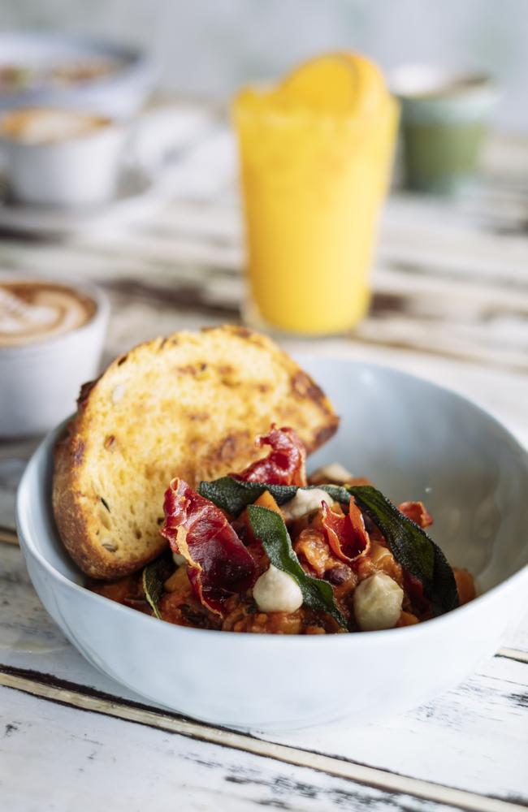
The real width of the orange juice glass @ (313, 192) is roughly 7.9 cm.
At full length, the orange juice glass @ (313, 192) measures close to 15.7 cm.
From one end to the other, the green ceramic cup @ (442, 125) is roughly 9.2 cm.
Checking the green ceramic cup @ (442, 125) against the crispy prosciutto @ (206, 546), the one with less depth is the crispy prosciutto.
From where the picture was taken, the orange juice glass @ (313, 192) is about 76.8 cm away.
